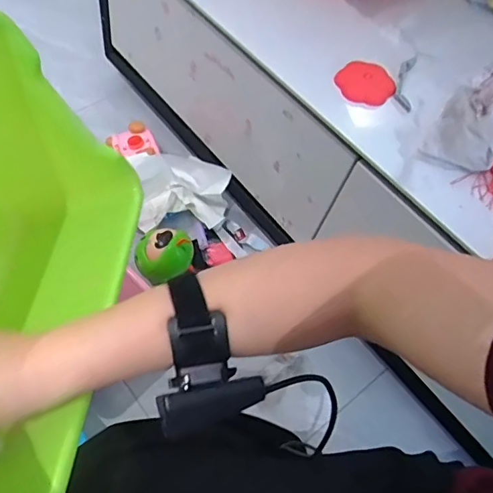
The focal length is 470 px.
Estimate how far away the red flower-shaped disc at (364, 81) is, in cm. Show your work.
Edges: (333, 83), (396, 83)
Physical span ≈ 7.9 cm
Apparent span = 396 − 333 = 63 px
Depth = focal length × physical span ÷ apparent span = 470 × 7.9 ÷ 63 = 58.9 cm
